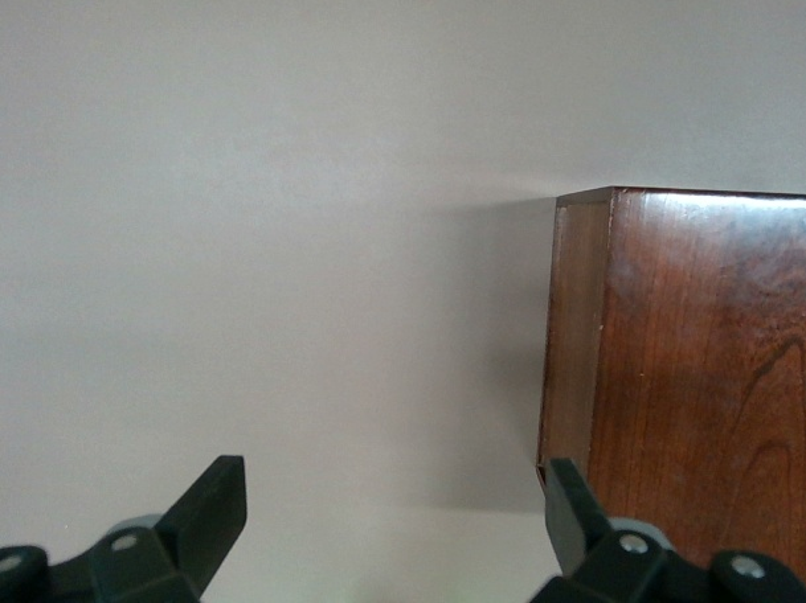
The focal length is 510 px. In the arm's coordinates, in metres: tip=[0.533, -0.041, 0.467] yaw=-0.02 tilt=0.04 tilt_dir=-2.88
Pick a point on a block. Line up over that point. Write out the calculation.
Block: pixel (695, 372)
Where the gripper would land: (436, 303)
Error right in the picture ≈ 0.218 m
Error up in the picture ≈ -0.033 m
Picture right, in the arm's axes = (cos(yaw), sin(yaw)) = (cos(-0.02), sin(-0.02)) = (1.000, -0.020)
Picture up, in the arm's axes = (-sin(yaw), cos(yaw)) = (0.020, 1.000)
Move = error right × picture right + error up × picture up = 0.218 × (1.000, -0.020) + (-0.033) × (0.020, 1.000) = (0.217, -0.037) m
Goal = tip + move = (0.533, -0.041) + (0.217, -0.037) = (0.750, -0.078) m
Distance to move = √(0.217² + (-0.037)²) = 0.220 m
Lined up before the move (within 0.02 m)? 0.220 ≥ 0.02, so no
